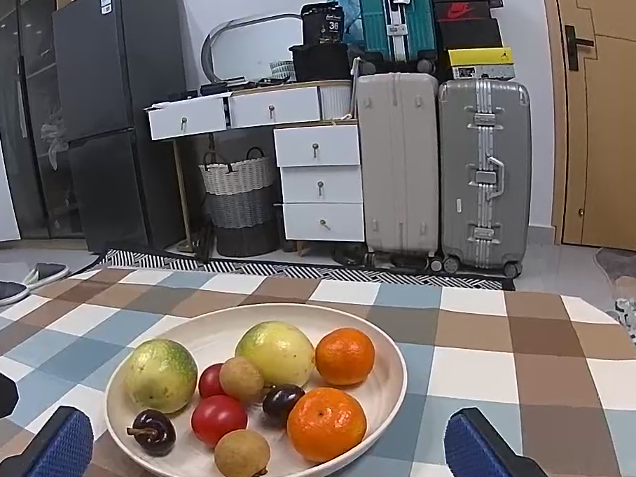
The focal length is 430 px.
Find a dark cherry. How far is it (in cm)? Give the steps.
Position in the image: (153, 429)
Opposite edges: (137, 415), (171, 448)
Span in pixels = √((171 − 137)² + (448 − 415)²) = 47 px
True span ≈ 2.7 cm
Distance = focal length × true span ÷ span in pixels = 430 × 2.7 ÷ 47 = 24.7 cm
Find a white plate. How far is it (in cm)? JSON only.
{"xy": [211, 337], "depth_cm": 35.1}
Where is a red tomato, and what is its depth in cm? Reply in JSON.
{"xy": [215, 416], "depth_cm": 23.4}
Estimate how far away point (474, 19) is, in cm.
130.7
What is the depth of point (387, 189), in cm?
160.3
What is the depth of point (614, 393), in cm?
22.3
